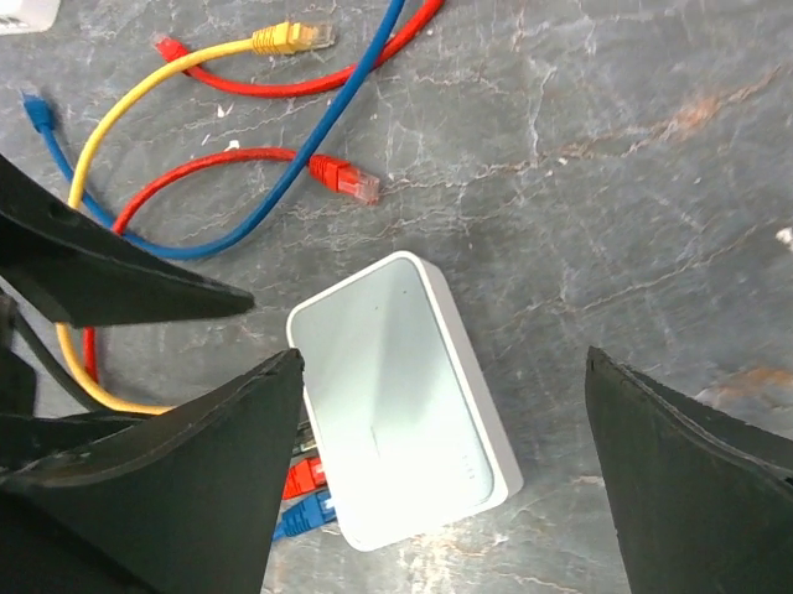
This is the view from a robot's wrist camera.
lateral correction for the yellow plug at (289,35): left: 8.0cm
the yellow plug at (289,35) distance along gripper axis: 19.7cm
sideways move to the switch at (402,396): left: 1.6cm
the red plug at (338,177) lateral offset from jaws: left: 5.0cm
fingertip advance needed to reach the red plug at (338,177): 12.2cm
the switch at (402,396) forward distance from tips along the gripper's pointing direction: 1.9cm
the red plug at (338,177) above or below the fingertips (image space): above
